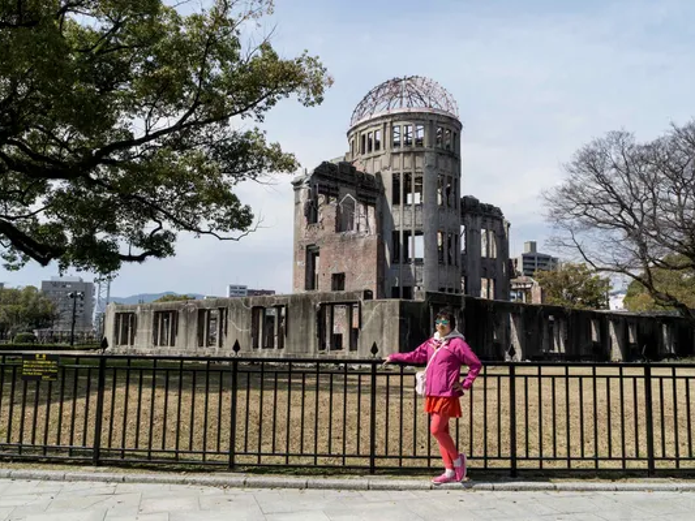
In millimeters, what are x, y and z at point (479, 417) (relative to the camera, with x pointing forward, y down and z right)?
(9863, 2589, 2170)

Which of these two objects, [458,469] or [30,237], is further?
[30,237]

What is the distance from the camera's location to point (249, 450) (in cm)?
786

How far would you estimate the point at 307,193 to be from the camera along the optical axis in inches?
1466

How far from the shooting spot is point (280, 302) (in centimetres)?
2400

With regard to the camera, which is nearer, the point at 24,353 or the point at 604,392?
the point at 24,353

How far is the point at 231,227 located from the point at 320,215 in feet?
58.6

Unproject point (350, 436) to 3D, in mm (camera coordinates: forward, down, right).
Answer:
(8531, 2515, 37)

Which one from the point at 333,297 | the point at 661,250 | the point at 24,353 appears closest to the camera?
the point at 24,353

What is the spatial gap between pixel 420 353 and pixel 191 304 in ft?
76.4

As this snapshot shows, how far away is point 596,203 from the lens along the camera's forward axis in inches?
1305

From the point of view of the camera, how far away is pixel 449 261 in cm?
3940

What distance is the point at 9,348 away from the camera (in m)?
32.3

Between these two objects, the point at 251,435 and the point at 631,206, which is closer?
the point at 251,435

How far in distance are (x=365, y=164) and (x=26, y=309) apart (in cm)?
5066

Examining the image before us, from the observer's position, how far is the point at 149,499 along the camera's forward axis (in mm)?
5518

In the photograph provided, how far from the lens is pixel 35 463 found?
271 inches

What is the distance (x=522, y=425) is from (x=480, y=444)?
139cm

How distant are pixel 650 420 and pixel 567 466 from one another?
1.06 meters

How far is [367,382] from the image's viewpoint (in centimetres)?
1547

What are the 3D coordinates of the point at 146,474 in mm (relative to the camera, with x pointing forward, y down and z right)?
(6269, 2239, -2096)

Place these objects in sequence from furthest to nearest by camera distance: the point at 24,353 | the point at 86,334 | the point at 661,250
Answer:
the point at 86,334 → the point at 661,250 → the point at 24,353

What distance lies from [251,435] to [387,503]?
3.42 m
